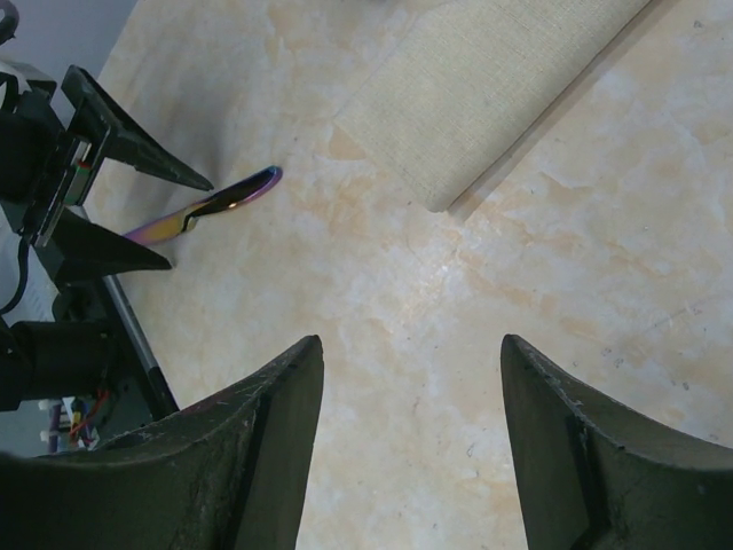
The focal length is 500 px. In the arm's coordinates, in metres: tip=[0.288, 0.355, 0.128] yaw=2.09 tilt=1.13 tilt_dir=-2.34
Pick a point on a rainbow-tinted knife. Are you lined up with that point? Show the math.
Rainbow-tinted knife: pixel (241, 194)
Where the gripper would land if it went straight down: (529, 355)
Error right in the picture ≈ -0.213 m
Error up in the picture ≈ 0.121 m
Picture right, in the arm's axes = (cos(yaw), sin(yaw)) = (cos(2.09), sin(2.09)) = (-0.496, 0.868)
Picture up, in the arm's axes = (-sin(yaw), cos(yaw)) = (-0.868, -0.496)
Move = error right × picture right + error up × picture up = -0.213 × (-0.496, 0.868) + 0.121 × (-0.868, -0.496) = (0.001, -0.245) m
Target = tip + move = (0.288, 0.355) + (0.001, -0.245) = (0.289, 0.110) m
Length of the move = √(0.001² + (-0.245)²) = 0.245 m
Lined up (within 0.02 m)? 0.245 ≥ 0.02, so no
